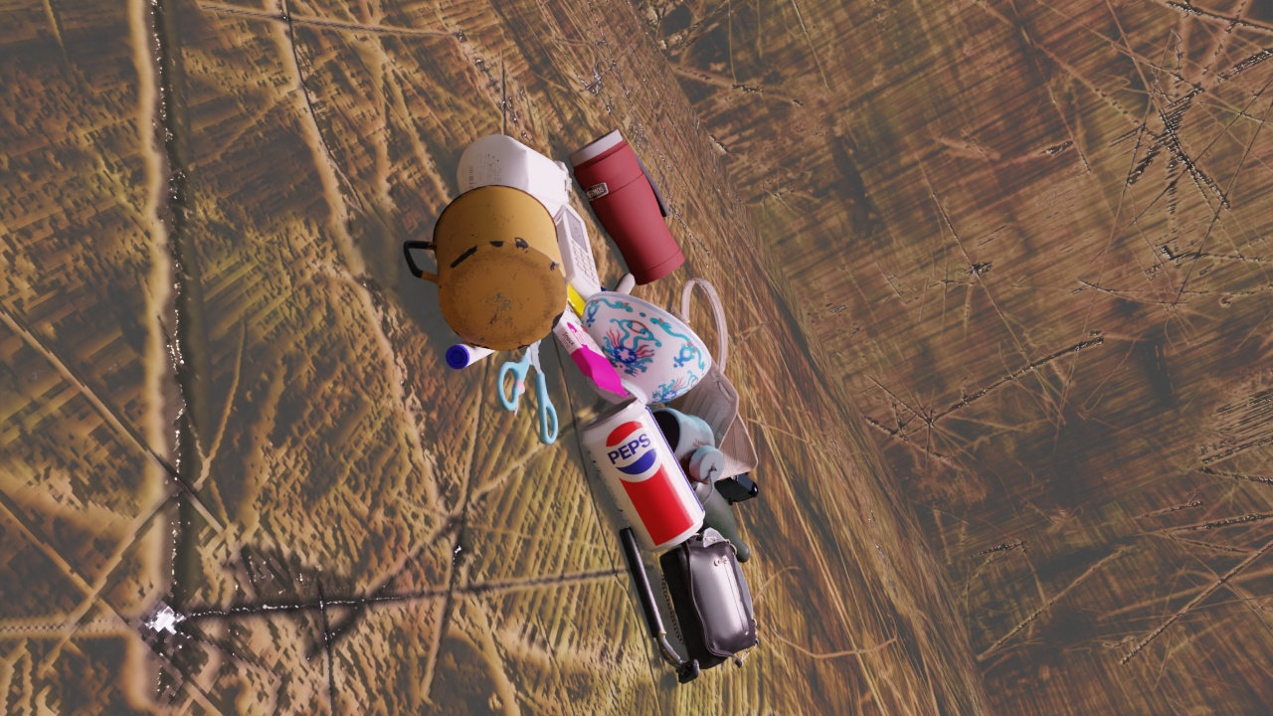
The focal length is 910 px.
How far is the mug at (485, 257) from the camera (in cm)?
70.4
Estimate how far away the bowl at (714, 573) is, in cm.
93.6
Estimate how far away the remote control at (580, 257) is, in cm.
104.0
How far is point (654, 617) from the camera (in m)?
0.80
